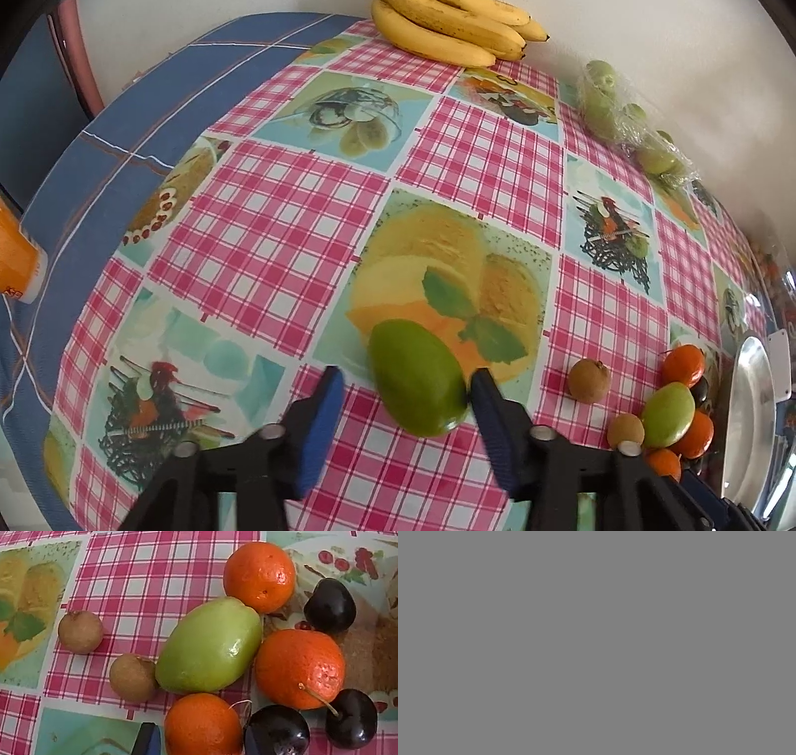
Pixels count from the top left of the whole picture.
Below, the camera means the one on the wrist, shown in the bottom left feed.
Input: Ignore everything else; how wide is the larger green mango at [209, 645]? Reply in plain English.
Output: Around 38 millimetres, I'd say.
